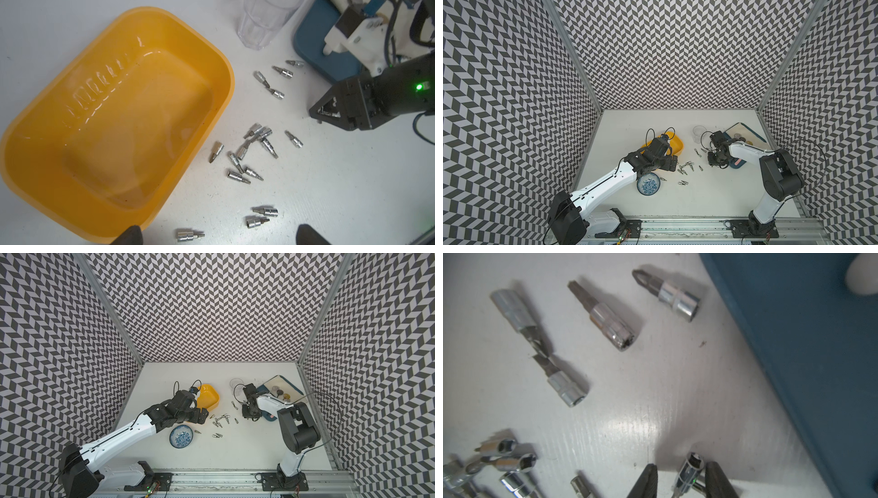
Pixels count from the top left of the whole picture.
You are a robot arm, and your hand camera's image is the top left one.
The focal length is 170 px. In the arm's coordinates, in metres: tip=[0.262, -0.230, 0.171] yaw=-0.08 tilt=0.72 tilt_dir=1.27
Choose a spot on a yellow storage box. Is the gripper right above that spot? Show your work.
Yellow storage box: at (113, 119)
Spot straight below the gripper: (183, 192)
Error right in the image ~ -0.106 m
Error up in the image ~ 0.097 m
Image right, in the arm's axes = (cos(yaw), sin(yaw)) = (cos(-0.08), sin(-0.08)) = (0.997, -0.080)
Image up, in the arm's axes = (-sin(yaw), cos(yaw)) = (0.080, 0.997)
Move = error right * image right + error up * image up = -0.106 * (0.997, -0.080) + 0.097 * (0.080, 0.997) = (-0.098, 0.105) m
Target = tip + move = (0.262, -0.230) + (-0.098, 0.105) = (0.164, -0.125) m
Distance to move = sqrt((-0.098)**2 + 0.105**2) = 0.144 m
Lined up (within 0.02 m)? 0.144 >= 0.02, so no
